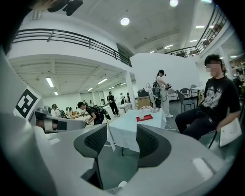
whether the surface at (152, 79) is farther from the viewer than the tray at pixel (146, 119)
Write 1 for yes and 0 for no.
1
How far is the surface at (152, 76) from me, looking through this camera?
Approximately 3.05 m
Which sits in front relative to the camera, the surface at (111, 67) or the surface at (85, 85)?
The surface at (111, 67)
